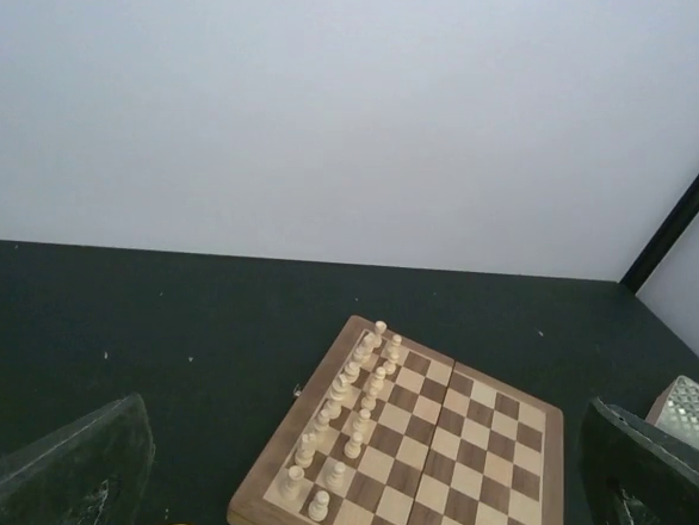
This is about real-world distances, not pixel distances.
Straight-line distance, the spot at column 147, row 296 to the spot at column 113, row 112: 225mm.
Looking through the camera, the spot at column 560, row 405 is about 606mm away.
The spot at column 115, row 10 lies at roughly 504mm from the camera.
